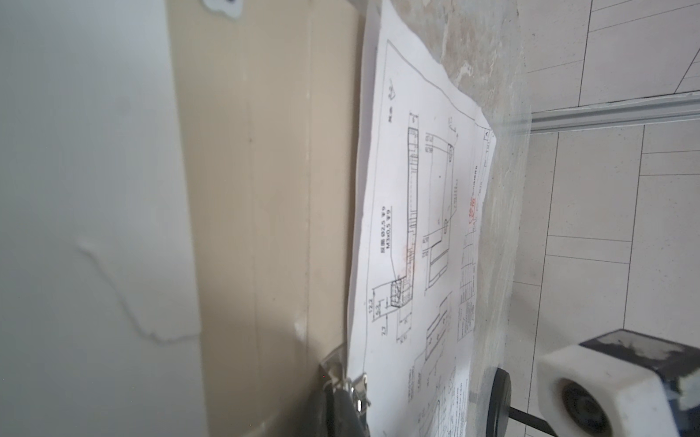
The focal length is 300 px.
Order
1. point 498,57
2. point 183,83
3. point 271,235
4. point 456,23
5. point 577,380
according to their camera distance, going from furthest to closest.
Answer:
point 498,57 > point 456,23 > point 577,380 > point 271,235 > point 183,83

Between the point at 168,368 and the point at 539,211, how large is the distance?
2.498 ft

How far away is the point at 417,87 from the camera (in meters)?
0.136

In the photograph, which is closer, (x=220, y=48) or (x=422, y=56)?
(x=220, y=48)

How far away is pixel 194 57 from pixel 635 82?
0.700 metres

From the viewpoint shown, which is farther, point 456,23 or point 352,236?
point 456,23

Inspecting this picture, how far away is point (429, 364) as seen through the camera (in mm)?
183

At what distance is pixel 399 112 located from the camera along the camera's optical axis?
122 millimetres

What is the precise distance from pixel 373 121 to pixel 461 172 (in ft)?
0.389

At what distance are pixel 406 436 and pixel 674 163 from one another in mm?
707

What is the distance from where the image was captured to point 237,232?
0.068m

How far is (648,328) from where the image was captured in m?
0.554

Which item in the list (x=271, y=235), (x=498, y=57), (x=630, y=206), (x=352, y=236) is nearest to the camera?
(x=271, y=235)

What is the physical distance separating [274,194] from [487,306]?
36.0 centimetres

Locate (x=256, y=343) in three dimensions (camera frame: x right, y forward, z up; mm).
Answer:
(-25, 76, -32)

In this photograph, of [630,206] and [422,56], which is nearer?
[422,56]

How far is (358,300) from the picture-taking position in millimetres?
112

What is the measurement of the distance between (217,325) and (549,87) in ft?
2.157

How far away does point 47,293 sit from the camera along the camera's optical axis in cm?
4.1

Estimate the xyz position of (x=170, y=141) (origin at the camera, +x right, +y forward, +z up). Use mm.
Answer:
(-34, 55, 14)

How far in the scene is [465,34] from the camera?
0.199 m

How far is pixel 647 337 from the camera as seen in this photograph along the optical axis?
14.7 cm

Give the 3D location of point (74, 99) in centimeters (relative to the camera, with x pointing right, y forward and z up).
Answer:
(-4.3, 4.3, 1.7)
